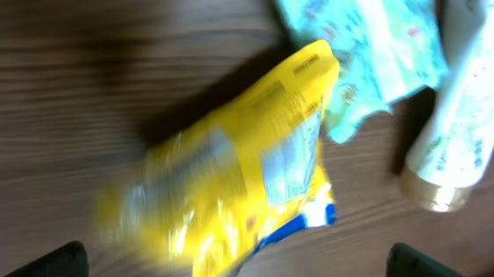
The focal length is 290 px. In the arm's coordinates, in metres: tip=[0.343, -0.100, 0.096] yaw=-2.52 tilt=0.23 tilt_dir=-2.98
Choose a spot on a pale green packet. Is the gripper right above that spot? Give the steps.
Pale green packet: pixel (378, 31)
Spot straight below the gripper: (207, 161)
Gap right in the picture ≈ 0.086 m
Gap up in the picture ≈ 0.059 m
Picture right, in the arm's axes = (cos(yaw), sin(yaw)) = (cos(-2.52), sin(-2.52)) = (-0.813, -0.582)
Picture up, in the arm's axes = (-sin(yaw), cos(yaw)) = (0.582, -0.813)
Move = gap right × picture right + gap up × picture up = 0.086 × (-0.813, -0.582) + 0.059 × (0.582, -0.813) = (-0.036, -0.098) m
New position = tip + move = (0.343, -0.100) + (-0.036, -0.098) = (0.307, -0.198) m
Distance to move = √((-0.036)² + (-0.098)²) = 0.104 m
Lined up (within 0.02 m)? 0.104 ≥ 0.02, so no
